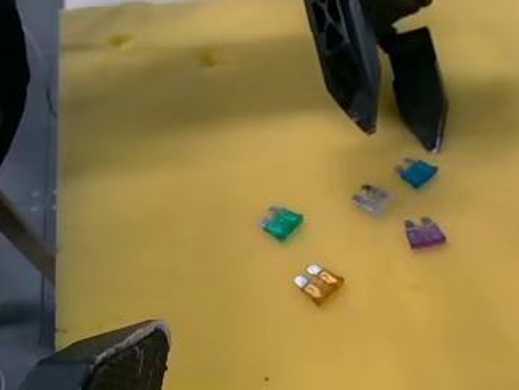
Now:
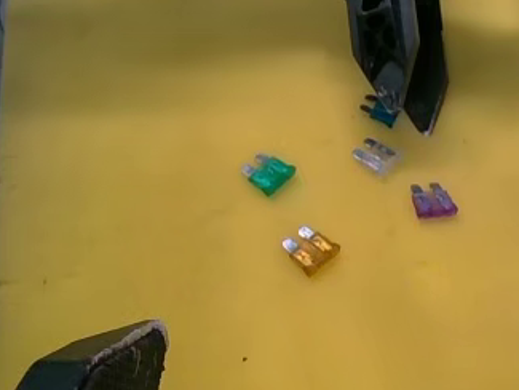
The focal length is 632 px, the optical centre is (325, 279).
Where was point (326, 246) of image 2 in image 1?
[332, 280]
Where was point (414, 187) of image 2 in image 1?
[407, 223]
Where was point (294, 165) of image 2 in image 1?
[302, 213]
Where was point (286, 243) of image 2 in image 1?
[298, 280]
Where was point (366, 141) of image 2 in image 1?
[363, 187]
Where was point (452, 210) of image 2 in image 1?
[442, 239]
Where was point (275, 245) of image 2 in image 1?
[288, 282]
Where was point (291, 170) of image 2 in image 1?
[299, 218]
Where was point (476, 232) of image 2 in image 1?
[465, 256]
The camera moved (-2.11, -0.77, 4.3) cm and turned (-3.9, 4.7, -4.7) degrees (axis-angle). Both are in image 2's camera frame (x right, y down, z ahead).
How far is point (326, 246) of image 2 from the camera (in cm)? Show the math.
In image 1: (332, 280)
Lens distortion: small
Without the rotation = (332, 280) rotated by (3.9, -4.7, 4.7) degrees = (282, 235)
Disparity in x = 282 − 326 = -44 px
Pixels from centre = 282 − 325 = -43 px
Depth = (focal length × move right − pixels from centre × move ahead) / disparity = (632 × (-2.11) − (-43) × 4.3) / (-44) = (-1333.52 − (-184.9)) / (-44) = -1148.62 / (-44) = 26.1 cm
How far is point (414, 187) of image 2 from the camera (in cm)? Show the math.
In image 1: (407, 223)
Lens distortion: small
Without the rotation = (407, 223) rotated by (3.9, -4.7, 4.7) degrees = (361, 185)
Disparity in x = 361 − 414 = -53 px
Pixels from centre = 361 − 325 = 36 px
Depth = (focal length × move right − pixels from centre × move ahead) / disparity = (632 × (-2.11) − 36 × 4.3) / (-53) = (-1333.52 − 154.8) / (-53) = -1488.32 / (-53) = 28.1 cm
